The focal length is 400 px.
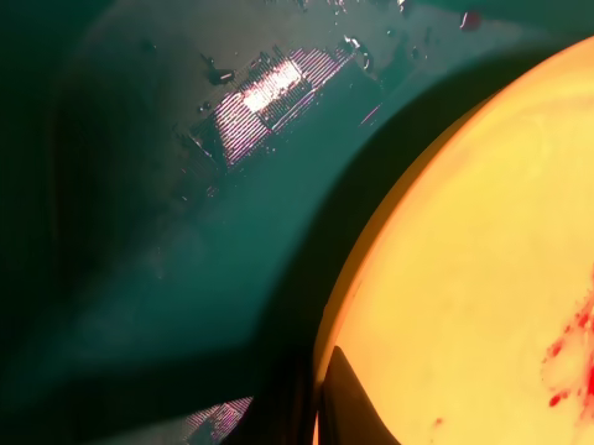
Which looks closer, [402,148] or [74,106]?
[74,106]

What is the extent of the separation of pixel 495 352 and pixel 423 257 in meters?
0.043

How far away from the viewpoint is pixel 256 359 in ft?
0.297

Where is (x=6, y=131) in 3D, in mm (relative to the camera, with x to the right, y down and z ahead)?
(-48, -15, 68)

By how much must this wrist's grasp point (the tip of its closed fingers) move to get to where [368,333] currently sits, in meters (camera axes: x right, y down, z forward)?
(0.015, -0.007, 0.002)

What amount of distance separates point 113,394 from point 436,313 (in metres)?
0.077

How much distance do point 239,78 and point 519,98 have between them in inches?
2.72

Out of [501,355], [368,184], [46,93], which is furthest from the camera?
[501,355]

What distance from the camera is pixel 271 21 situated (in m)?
0.079

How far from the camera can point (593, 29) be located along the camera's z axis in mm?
103

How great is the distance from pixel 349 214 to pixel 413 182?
0.017m

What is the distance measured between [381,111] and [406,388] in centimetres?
7.1

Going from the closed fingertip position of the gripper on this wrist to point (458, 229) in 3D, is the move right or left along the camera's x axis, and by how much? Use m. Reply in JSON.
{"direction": "right", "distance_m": 0.038}

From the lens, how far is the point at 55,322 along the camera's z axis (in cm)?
7.5

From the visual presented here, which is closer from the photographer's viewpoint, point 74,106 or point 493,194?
point 74,106

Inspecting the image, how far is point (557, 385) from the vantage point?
128 millimetres

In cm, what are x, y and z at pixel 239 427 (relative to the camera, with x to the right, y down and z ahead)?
(-0.9, 3.1, 6.0)

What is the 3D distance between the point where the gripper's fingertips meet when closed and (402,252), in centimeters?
3.5

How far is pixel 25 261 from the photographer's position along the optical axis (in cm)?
7.2

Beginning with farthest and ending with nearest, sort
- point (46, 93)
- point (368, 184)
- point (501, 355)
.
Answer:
1. point (501, 355)
2. point (368, 184)
3. point (46, 93)

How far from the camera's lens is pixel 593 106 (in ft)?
0.354

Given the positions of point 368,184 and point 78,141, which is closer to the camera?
point 78,141

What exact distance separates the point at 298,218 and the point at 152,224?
1.17 inches

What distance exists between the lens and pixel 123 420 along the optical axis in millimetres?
84

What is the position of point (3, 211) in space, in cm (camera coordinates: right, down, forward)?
(-5.0, -0.2, 6.9)

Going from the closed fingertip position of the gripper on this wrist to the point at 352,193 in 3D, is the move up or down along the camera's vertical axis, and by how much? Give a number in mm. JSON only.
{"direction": "up", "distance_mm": 41}

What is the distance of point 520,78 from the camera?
0.316 ft
